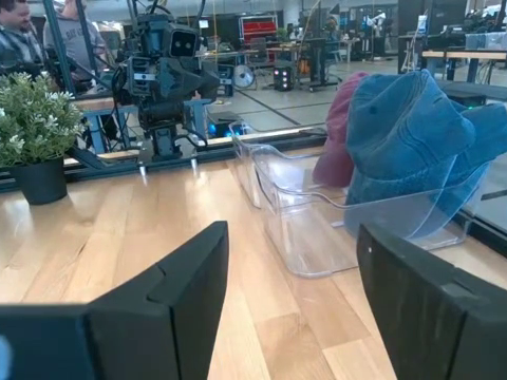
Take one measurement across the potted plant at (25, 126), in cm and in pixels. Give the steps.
Real size ~ 16.1 cm
Opposite edges: (0, 167), (52, 83)
Apparent size = sqrt((52 - 0)**2 + (167 - 83)**2) = 99 px
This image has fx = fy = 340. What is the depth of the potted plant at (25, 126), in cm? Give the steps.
Depth = focal length * real size / apparent size = 340 * 16.1 / 99 = 55.3 cm
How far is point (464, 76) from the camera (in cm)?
333.7
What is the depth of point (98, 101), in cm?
182.9
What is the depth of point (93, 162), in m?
0.705
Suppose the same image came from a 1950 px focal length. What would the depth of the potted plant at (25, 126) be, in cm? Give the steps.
Depth = focal length * real size / apparent size = 1950 * 16.1 / 99 = 317.1 cm
